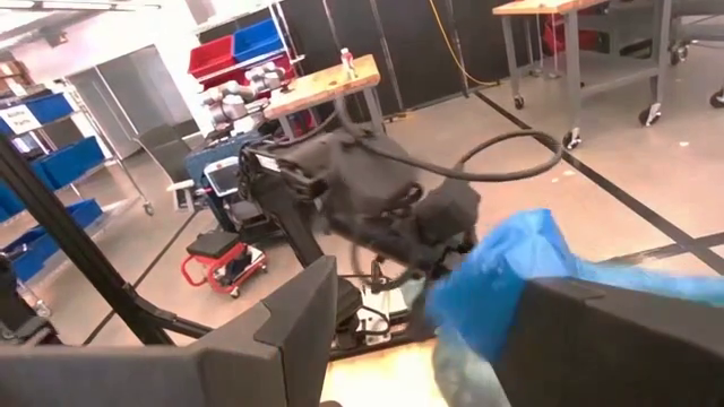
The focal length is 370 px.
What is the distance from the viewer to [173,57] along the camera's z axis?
15.373 feet

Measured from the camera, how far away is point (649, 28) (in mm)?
2734

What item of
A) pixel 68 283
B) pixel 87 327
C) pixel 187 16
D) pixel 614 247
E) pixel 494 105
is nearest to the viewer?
pixel 614 247

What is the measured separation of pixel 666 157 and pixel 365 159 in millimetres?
2746

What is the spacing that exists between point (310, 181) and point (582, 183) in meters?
2.43

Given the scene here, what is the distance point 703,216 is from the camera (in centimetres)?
177.8

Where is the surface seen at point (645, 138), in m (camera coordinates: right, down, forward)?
(1.970, -0.469, 2.528)

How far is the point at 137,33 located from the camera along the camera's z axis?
4.56 meters

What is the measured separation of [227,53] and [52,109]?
169.7 cm

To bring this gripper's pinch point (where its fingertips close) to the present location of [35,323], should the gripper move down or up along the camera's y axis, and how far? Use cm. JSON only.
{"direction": "down", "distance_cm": 21.5}

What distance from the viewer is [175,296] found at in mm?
2633

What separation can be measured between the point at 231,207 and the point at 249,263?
52.1cm

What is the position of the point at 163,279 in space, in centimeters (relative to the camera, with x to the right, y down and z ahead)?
(-160.4, 59.6, 291.9)

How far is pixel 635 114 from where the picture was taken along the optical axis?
2.84 m

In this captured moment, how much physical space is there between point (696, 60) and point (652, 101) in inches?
50.44

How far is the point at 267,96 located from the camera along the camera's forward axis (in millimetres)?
2899

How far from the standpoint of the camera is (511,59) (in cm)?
357.6

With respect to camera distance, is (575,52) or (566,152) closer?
(575,52)

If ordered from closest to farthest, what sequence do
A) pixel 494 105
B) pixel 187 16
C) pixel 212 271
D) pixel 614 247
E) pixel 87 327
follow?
pixel 614 247 → pixel 212 271 → pixel 87 327 → pixel 494 105 → pixel 187 16

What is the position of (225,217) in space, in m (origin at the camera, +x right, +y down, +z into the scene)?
(-1.049, 0.092, 2.786)

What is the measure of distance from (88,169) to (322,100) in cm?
282.6

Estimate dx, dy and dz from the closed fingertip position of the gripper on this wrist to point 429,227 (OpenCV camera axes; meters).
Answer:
(0.052, 0.003, 0.239)

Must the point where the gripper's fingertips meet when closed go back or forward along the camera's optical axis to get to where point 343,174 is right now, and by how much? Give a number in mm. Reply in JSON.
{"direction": "forward", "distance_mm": 191}

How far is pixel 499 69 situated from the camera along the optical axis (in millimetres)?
4600

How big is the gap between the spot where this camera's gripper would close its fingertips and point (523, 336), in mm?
46

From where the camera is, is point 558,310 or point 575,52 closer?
point 558,310
